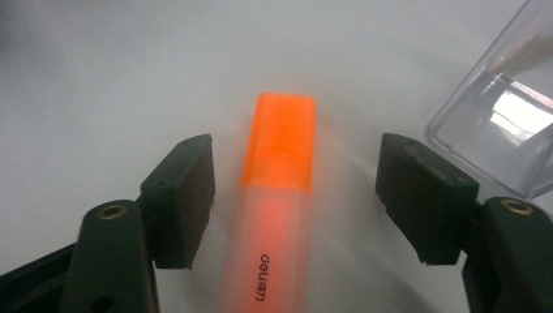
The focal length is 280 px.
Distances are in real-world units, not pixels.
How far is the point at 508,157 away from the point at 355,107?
0.063 meters

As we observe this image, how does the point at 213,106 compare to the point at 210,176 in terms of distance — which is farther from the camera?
the point at 213,106

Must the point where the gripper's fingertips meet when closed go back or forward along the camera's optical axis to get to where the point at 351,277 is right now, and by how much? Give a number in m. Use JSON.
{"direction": "back", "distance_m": 0.018}

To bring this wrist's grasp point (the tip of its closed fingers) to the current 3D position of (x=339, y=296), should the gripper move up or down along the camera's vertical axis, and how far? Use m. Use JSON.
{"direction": "down", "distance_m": 0.039}

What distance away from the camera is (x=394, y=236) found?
101 millimetres

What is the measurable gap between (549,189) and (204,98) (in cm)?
13.7

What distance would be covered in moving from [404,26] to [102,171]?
16.5 centimetres

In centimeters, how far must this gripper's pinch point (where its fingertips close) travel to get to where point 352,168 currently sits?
2.2

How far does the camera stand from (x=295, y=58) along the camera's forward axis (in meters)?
0.143

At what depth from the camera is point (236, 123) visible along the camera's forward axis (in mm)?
124

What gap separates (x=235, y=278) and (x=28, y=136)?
111 mm

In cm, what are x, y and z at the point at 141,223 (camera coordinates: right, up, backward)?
(-2.9, -1.4, -6.1)

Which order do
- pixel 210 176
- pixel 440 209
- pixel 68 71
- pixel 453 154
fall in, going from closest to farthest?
pixel 440 209 → pixel 210 176 → pixel 453 154 → pixel 68 71

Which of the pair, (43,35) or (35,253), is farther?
(43,35)

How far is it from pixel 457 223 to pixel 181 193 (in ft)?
0.220

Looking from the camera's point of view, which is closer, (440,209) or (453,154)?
(440,209)

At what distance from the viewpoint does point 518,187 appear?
106 millimetres

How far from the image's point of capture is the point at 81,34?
0.494 feet

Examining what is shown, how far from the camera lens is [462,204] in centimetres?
6.7

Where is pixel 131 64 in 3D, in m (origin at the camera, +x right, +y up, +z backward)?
(-0.072, 0.046, -0.140)

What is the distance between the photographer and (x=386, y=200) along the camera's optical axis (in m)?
0.099

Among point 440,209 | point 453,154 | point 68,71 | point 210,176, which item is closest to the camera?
point 440,209

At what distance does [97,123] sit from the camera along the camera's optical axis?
123 millimetres

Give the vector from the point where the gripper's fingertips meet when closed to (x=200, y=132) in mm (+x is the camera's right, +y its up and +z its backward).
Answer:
(-41, 17, -9)

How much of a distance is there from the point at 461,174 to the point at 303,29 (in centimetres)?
11.6

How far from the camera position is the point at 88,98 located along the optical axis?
13.0 cm

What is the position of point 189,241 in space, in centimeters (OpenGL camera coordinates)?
(-2.2, -2.2, -7.2)
